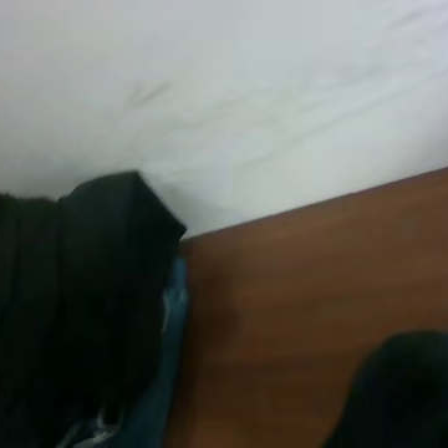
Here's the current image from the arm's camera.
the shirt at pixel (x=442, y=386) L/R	Right.
